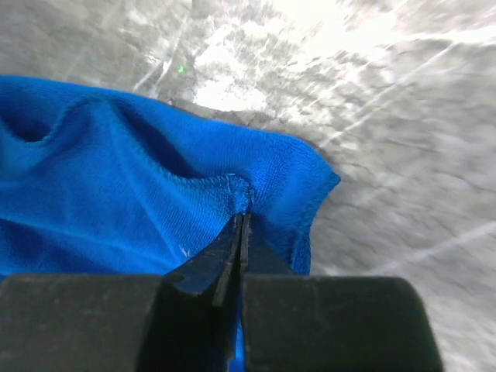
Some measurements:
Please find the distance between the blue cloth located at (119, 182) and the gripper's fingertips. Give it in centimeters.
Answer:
9 cm
